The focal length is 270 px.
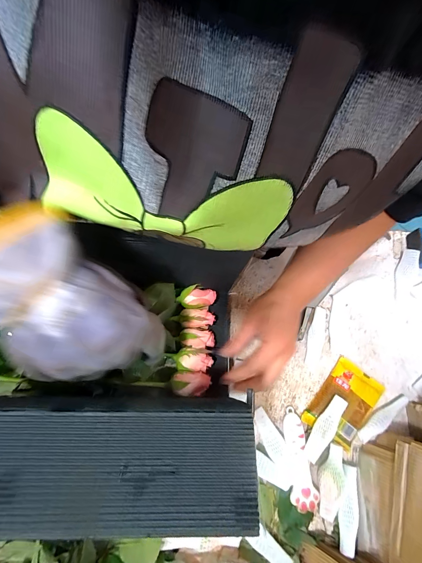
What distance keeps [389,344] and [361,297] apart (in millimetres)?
83

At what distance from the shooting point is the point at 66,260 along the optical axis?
6.67 inches

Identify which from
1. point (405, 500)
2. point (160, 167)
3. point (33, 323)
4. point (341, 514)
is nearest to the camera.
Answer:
point (160, 167)

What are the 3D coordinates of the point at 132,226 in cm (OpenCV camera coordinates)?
(-4.9, -3.4, 17.1)

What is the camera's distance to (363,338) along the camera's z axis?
0.42 meters

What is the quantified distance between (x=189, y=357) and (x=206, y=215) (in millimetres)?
227

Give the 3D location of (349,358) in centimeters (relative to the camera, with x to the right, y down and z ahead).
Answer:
(20.9, 11.6, 41.1)

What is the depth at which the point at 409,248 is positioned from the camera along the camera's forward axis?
1.497 ft

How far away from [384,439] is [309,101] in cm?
44.4

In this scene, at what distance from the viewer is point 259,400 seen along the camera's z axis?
1.277 ft

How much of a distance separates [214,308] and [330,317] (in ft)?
0.62

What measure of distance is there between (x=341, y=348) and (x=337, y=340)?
0.01m

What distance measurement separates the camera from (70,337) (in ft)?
0.60

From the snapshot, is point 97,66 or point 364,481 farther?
point 364,481

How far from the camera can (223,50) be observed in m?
0.12

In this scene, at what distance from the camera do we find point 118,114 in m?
0.12

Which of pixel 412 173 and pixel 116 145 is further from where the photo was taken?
pixel 412 173

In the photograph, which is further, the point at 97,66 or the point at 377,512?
the point at 377,512

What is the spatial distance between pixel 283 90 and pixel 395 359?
44.4cm

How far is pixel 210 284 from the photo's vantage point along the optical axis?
1.218ft

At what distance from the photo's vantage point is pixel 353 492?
13.48 inches

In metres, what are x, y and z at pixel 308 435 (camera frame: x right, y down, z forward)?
(0.131, 0.205, 0.362)

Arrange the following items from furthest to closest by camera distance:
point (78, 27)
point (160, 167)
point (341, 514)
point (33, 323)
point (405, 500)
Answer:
point (341, 514) > point (405, 500) > point (33, 323) > point (160, 167) > point (78, 27)
